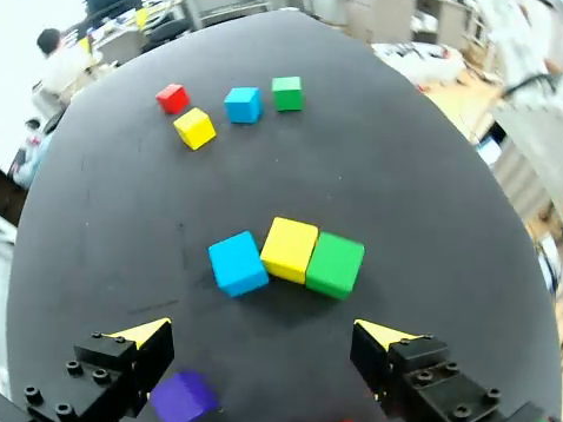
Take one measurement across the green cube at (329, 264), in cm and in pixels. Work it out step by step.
Actual size ≈ 3.0 cm
Opposite edges: (311, 258), (357, 274)
Apparent size = √((357 − 311)² + (274 − 258)²) = 49 px
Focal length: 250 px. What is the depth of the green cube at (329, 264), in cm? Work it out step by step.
Depth = focal length × actual size ÷ apparent size = 250 × 3.0 ÷ 49 = 15.3 cm
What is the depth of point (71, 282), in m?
0.21
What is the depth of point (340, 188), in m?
0.20
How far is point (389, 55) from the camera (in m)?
1.26
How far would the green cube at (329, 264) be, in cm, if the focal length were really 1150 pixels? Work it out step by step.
Depth = focal length × actual size ÷ apparent size = 1150 × 3.0 ÷ 49 = 70.4 cm
